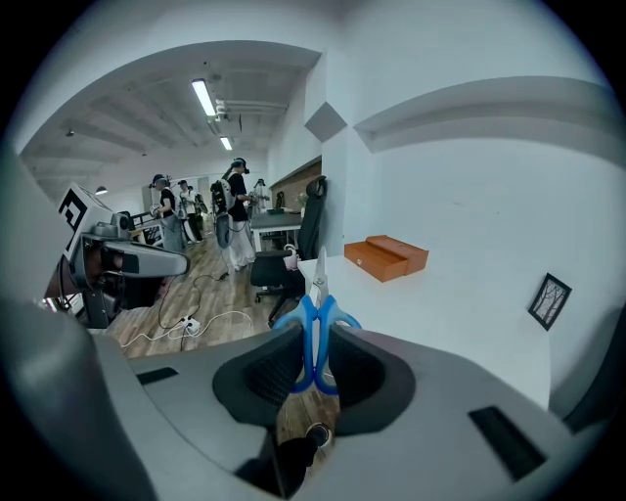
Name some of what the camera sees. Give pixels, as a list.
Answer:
- scissors (316,322)

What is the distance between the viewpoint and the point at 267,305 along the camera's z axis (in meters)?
1.487

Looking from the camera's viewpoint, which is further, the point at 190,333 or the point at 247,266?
the point at 247,266

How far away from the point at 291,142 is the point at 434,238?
2.656m

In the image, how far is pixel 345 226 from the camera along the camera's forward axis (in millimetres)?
1016

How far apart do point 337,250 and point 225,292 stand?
4.947 ft

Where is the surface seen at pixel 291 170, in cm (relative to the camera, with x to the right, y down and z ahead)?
(-39.8, -144.6, 237.4)

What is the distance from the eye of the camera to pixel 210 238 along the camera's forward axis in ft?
13.382

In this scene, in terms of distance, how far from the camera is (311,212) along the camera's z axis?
1194 mm

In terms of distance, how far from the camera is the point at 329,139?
1.017 metres

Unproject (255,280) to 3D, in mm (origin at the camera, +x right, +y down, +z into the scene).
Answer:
(-456, 211, 1087)

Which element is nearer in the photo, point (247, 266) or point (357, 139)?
point (357, 139)

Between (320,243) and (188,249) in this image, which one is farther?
(188,249)

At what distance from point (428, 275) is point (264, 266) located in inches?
45.31

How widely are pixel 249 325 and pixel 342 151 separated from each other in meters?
1.614

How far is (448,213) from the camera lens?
0.514m

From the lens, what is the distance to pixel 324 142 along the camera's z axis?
1.102 m

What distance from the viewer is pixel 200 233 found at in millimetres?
3572
